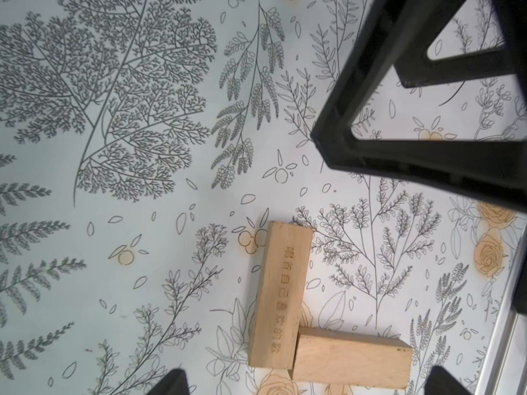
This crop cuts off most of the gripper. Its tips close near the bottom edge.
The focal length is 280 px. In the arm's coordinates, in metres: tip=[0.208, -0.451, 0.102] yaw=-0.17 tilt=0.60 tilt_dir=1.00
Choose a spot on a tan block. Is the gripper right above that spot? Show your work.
Tan block: pixel (336, 357)
Spot straight below the gripper: (273, 327)
Error right in the picture: about 0.037 m
Error up in the picture: about -0.020 m
Picture right, in the arm's axes = (cos(yaw), sin(yaw)) = (cos(-0.17), sin(-0.17)) = (0.986, -0.169)
Picture up, in the arm's axes = (-sin(yaw), cos(yaw)) = (0.169, 0.986)
Move = error right * picture right + error up * picture up = 0.037 * (0.986, -0.169) + (-0.020) * (0.169, 0.986) = (0.033, -0.026) m
New position = tip + move = (0.208, -0.451) + (0.033, -0.026) = (0.241, -0.477) m
Length of the move = sqrt(0.033^2 + (-0.026)^2) = 0.042 m
Lined up (within 0.02 m)? 0.042 >= 0.02, so no
